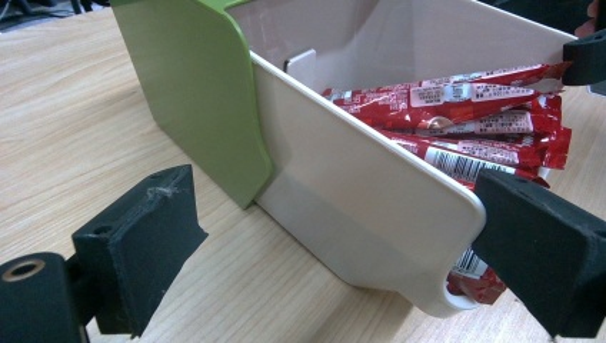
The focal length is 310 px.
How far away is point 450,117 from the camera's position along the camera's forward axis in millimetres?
151

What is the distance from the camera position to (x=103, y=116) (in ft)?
0.858

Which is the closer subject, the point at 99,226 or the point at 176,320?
the point at 99,226

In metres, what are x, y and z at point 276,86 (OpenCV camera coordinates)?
(-0.010, -0.031, 0.114)

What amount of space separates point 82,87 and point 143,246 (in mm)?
295

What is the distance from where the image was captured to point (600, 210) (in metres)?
0.222

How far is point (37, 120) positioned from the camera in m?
0.253

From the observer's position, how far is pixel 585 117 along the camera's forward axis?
11.44 inches

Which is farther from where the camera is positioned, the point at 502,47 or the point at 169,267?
the point at 502,47

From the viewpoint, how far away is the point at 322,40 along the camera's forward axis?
208mm

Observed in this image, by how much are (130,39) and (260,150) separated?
12.7 centimetres

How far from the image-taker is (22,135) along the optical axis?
0.794ft

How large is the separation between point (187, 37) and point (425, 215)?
0.401 ft

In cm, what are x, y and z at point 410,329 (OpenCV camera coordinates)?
(5.7, 8.4, 16.5)

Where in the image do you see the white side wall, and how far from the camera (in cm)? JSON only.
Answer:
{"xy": [350, 165], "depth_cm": 10.2}

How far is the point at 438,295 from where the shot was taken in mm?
112

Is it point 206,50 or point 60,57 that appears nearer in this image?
point 206,50

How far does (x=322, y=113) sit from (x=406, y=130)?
7.7 cm
